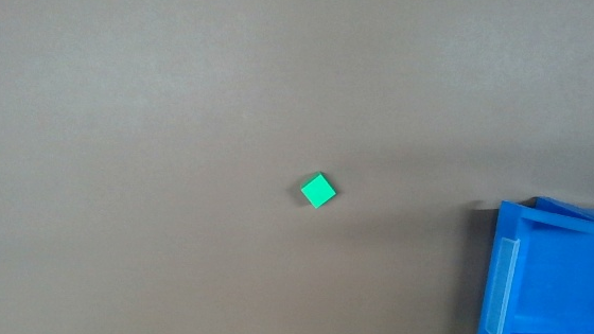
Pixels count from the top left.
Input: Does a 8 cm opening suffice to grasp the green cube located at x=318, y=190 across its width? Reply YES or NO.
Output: YES
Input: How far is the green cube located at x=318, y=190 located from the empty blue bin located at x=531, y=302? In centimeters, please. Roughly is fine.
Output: 38 cm
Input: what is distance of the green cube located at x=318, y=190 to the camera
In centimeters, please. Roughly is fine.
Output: 56 cm
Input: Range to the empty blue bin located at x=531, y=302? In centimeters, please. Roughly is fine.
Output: 63 cm
